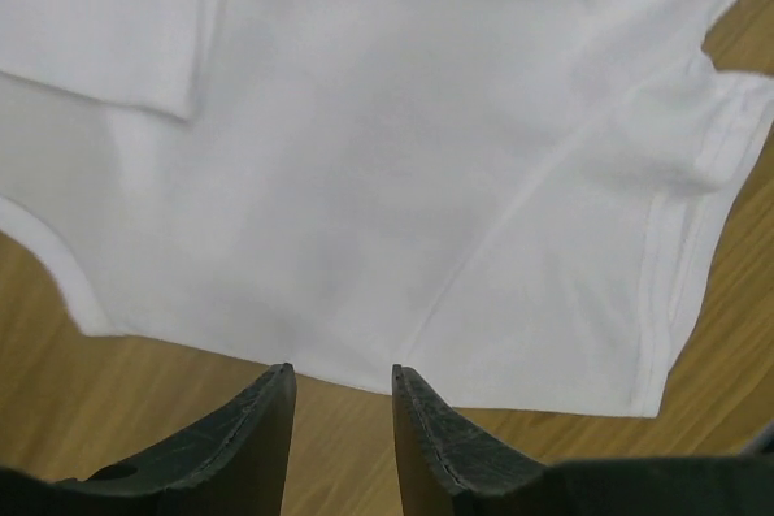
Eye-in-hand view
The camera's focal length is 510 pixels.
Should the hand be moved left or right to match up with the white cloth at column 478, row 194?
right
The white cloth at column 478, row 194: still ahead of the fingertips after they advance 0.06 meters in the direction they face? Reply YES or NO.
YES
